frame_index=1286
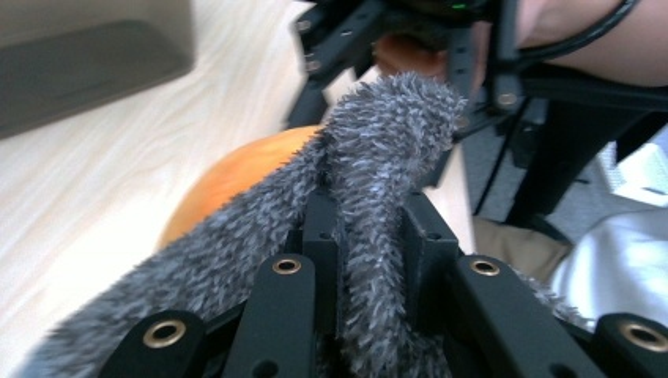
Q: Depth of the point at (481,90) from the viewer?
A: approximately 156 mm
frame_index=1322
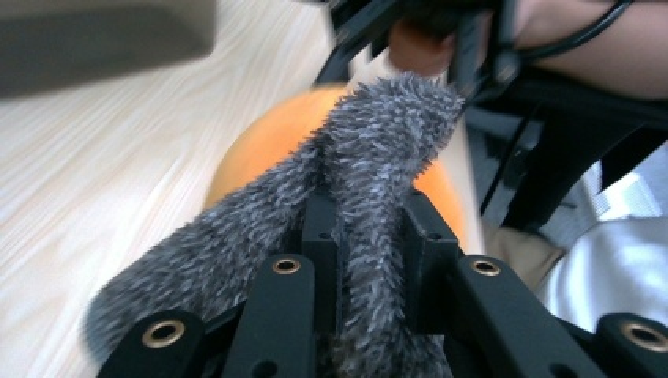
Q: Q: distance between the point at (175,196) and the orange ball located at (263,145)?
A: approximately 117 mm
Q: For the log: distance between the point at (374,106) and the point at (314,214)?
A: approximately 35 mm
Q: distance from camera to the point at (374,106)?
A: approximately 96 mm
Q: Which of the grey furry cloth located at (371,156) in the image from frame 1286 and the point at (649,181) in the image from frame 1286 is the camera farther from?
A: the point at (649,181) in the image from frame 1286
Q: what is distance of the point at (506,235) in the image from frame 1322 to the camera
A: approximately 385 mm
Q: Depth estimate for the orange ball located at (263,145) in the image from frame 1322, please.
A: approximately 136 mm
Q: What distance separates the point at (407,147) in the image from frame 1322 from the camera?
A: approximately 92 mm
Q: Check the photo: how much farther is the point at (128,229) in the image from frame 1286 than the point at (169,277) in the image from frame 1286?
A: approximately 137 mm
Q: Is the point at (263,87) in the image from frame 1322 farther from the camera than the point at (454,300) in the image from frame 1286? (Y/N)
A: Y
